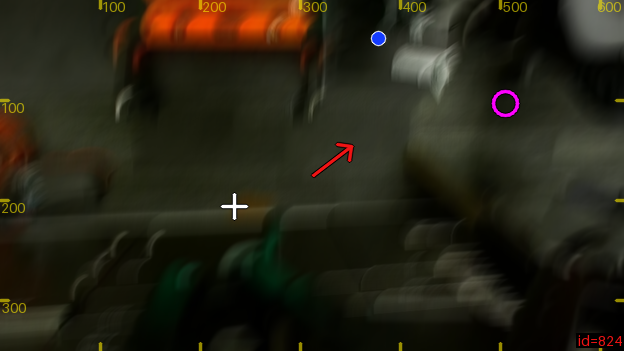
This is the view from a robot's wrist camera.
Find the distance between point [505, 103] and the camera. Close to 1.364 m.
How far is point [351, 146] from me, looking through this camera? About 1.333 m from the camera.
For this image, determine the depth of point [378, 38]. 0.480 m or so.
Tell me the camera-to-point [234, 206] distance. Point [234, 206] sits about 1.339 m away.
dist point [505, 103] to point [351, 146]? It comes to 0.611 m.
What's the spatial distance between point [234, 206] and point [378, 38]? 0.985 m or so.
